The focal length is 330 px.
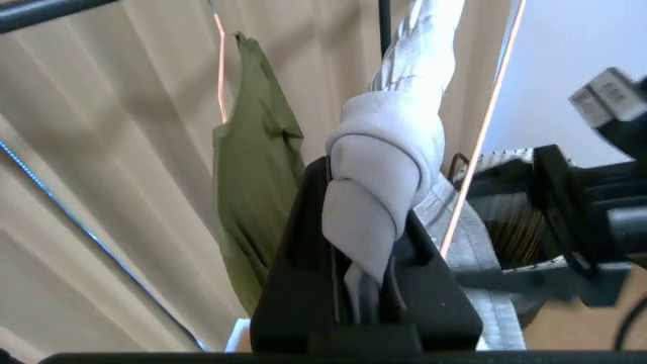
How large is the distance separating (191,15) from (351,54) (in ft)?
1.15

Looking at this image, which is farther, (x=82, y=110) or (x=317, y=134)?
(x=317, y=134)

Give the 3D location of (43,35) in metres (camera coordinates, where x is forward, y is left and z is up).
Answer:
(0.448, 0.382, 0.202)

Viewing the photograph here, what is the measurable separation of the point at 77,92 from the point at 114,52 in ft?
0.28

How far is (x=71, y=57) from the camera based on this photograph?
0.48m

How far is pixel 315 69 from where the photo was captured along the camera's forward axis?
2.330 feet

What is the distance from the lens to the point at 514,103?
3.876 feet

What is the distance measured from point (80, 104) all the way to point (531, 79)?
1.27 meters

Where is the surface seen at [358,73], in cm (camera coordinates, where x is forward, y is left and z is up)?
(78.2, -9.0, 26.0)

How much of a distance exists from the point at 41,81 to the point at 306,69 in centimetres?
44.9

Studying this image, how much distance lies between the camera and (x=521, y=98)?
1160 mm

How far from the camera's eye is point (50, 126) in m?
0.50

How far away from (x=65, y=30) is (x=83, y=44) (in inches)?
1.00

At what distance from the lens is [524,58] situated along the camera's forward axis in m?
1.08

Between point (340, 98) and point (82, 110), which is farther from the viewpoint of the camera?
point (340, 98)

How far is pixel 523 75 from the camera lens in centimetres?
111.1

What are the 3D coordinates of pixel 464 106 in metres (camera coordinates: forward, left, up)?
(1.101, -0.485, 0.255)

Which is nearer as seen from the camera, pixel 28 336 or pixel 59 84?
pixel 59 84

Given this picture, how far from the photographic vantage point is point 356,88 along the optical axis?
80.4cm

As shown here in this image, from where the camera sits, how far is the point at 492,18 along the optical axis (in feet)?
3.11

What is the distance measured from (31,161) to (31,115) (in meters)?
0.08
